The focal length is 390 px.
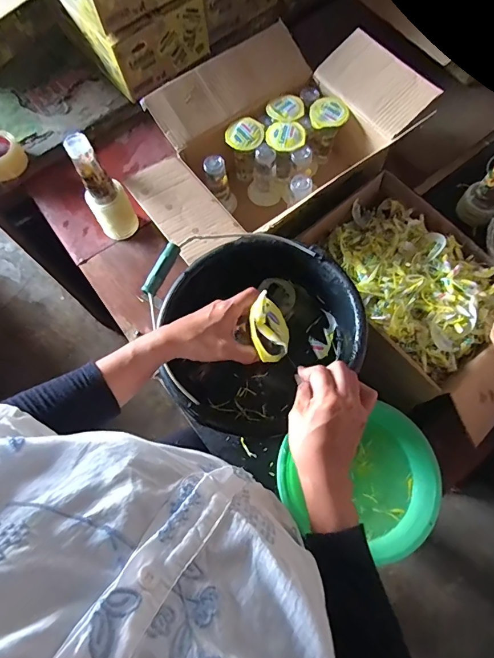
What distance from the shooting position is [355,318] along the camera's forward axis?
51.5cm

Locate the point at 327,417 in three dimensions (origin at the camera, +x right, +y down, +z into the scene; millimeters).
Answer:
(80, 88, 386)

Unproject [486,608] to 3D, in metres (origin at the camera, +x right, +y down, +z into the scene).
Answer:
(0.695, 0.809, 1.124)

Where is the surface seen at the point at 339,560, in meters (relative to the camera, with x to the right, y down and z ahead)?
(0.094, 0.236, 0.394)

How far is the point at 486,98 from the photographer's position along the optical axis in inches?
33.97

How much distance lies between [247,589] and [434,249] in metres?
0.575

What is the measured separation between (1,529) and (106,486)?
56 mm

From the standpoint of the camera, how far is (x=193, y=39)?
89.8cm

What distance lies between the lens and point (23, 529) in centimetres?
19.4

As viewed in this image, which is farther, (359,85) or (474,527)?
(474,527)

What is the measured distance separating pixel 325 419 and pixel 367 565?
149 mm

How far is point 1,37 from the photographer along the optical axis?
2.935ft

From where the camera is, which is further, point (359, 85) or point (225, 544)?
point (359, 85)

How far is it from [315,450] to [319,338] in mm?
229

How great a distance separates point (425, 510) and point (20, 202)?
1.041 metres

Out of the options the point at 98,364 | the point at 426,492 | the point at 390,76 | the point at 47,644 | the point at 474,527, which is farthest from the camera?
the point at 474,527

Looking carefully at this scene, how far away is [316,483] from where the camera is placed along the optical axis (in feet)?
1.248

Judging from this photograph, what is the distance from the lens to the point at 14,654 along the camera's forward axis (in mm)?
148

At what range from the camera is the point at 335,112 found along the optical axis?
757 millimetres

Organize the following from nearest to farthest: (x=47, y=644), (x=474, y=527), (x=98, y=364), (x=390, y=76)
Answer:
(x=47, y=644) < (x=98, y=364) < (x=390, y=76) < (x=474, y=527)

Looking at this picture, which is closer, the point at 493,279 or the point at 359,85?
the point at 493,279

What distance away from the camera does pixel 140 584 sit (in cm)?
19.9

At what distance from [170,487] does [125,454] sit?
0.037 meters
